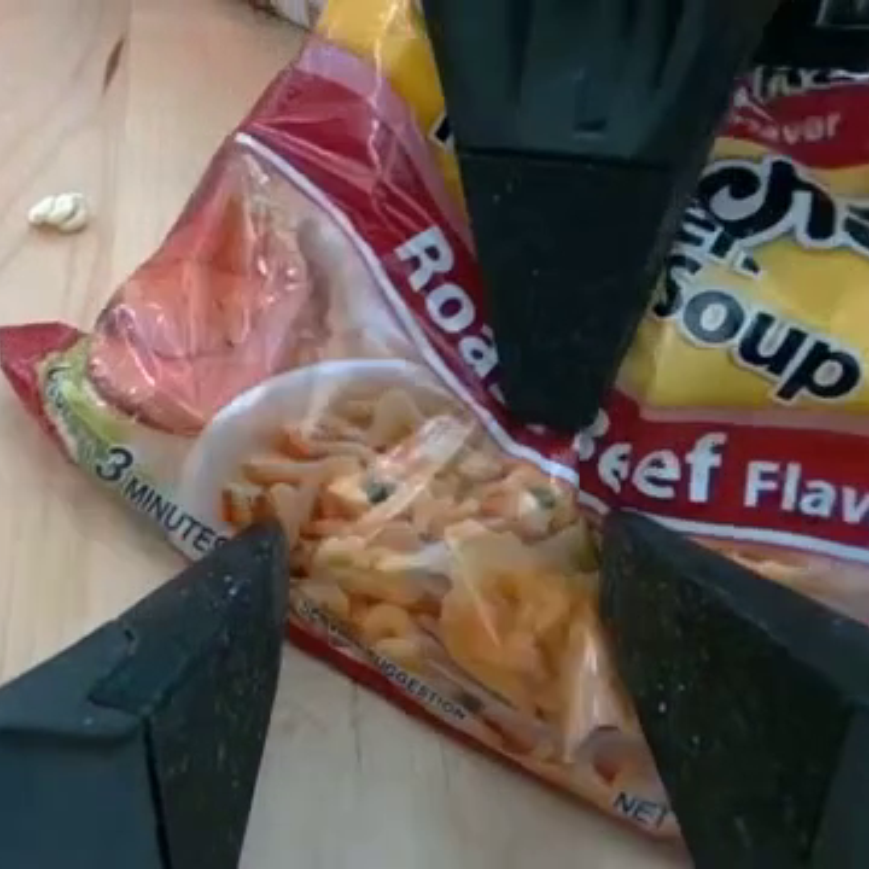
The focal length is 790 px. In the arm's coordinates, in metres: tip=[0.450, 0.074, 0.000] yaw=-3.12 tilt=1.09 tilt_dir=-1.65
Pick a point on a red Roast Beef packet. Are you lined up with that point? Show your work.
Red Roast Beef packet: at (561, 459)
Where the gripper would land if lowered vertically: (442, 568)
Gap right in the image: about 0.011 m
Gap up in the image: about 0.006 m
Image right, in the arm's axes = (cos(yaw), sin(yaw)) = (cos(-3.12), sin(-3.12)) = (-1.000, -0.022)
Image up, in the arm's axes = (-sin(yaw), cos(yaw)) = (0.022, -1.000)
Move = gap right * image right + gap up * image up = 0.011 * (-1.000, -0.022) + 0.006 * (0.022, -1.000) = (-0.011, -0.006) m
Target = tip + move = (0.450, 0.074) + (-0.011, -0.006) = (0.439, 0.068) m
Length of the move = sqrt((-0.011)^2 + (-0.006)^2) = 0.013 m
Lined up (within 0.02 m)? 0.013 < 0.02, so yes
